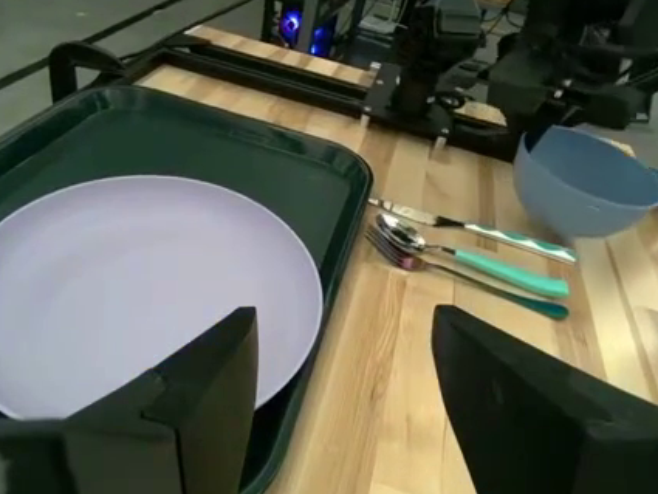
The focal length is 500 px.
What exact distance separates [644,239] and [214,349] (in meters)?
0.656

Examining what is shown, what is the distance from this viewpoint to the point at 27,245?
0.353 metres

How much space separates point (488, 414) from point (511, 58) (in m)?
0.479

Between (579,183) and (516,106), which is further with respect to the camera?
(579,183)

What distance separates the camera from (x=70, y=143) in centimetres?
51.7

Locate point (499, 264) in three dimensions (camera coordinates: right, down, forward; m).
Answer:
(0.165, 0.017, 0.496)

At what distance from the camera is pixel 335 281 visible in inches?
16.72

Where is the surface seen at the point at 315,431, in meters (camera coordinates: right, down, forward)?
(-0.010, 0.122, 0.333)

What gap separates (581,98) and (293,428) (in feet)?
1.351

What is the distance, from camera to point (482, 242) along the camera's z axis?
1.754ft

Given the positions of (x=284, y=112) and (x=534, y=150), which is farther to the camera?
(x=284, y=112)

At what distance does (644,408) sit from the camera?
6.6 centimetres

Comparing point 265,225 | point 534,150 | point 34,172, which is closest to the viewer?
point 265,225

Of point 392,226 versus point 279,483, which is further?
point 392,226

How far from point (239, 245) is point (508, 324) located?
0.802 feet

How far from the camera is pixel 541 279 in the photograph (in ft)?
1.597

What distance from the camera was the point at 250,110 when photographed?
653 millimetres

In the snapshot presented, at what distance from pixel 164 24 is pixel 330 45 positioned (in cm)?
116.6

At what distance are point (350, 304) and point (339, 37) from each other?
2.760 m

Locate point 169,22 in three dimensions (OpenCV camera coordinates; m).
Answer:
(-1.035, -1.455, 3.175)

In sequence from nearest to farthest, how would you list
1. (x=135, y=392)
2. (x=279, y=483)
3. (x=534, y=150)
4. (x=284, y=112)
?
(x=135, y=392), (x=279, y=483), (x=534, y=150), (x=284, y=112)

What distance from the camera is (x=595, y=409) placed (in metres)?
0.064

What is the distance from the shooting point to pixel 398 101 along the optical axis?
690 millimetres
